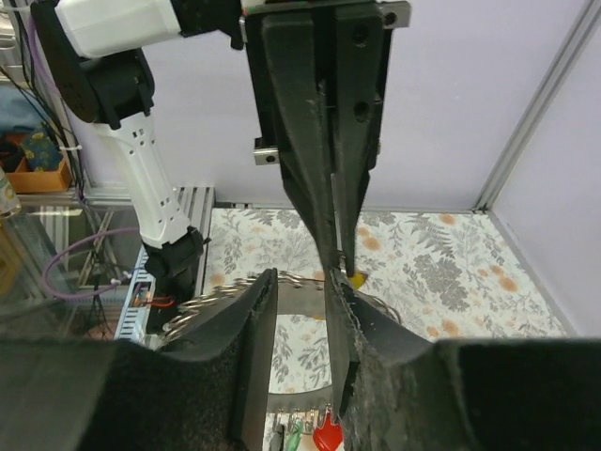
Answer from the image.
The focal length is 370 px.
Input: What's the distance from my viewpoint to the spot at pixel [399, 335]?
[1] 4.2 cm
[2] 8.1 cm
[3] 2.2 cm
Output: [2] 8.1 cm
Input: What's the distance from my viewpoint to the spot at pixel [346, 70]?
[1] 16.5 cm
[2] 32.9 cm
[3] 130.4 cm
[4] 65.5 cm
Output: [1] 16.5 cm
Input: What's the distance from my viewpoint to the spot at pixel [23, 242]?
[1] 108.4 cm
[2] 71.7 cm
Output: [2] 71.7 cm
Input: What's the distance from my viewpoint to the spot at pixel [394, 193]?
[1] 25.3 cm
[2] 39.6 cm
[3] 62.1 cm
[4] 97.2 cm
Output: [4] 97.2 cm
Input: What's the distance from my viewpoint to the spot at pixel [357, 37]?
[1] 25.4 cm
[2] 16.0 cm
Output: [2] 16.0 cm
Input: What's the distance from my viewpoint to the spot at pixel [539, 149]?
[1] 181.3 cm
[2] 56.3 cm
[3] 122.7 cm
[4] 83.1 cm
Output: [4] 83.1 cm
